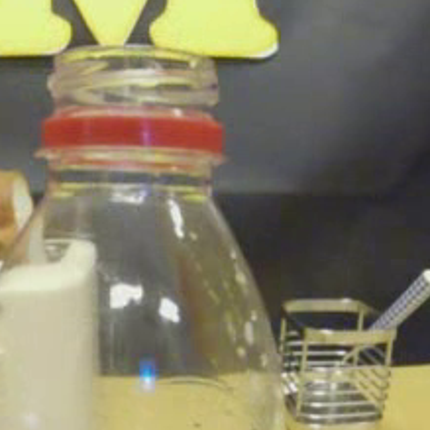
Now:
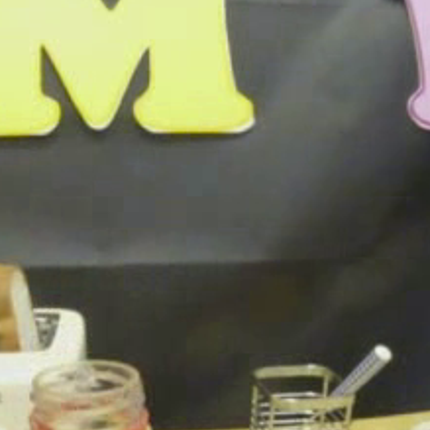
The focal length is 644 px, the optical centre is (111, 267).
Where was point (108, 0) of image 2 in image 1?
out of view
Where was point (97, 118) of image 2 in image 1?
[110, 39]
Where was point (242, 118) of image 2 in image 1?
[265, 44]
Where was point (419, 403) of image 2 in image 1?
out of view
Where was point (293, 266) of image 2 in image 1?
[318, 201]
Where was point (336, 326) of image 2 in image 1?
[363, 268]
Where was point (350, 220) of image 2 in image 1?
[378, 156]
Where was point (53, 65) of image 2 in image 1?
out of view
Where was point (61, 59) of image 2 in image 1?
out of view
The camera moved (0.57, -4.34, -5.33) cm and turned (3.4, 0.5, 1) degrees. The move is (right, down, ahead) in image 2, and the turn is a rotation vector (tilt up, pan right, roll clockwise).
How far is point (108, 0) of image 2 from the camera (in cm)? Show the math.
Same point in image 1: out of view, so can't triangulate
Estimated depth ≈ 73.1 cm
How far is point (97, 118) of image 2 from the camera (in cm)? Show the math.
Same point in image 1: (110, 39)
Lens distortion: too large to triangulate
Estimated depth ≈ 72.6 cm
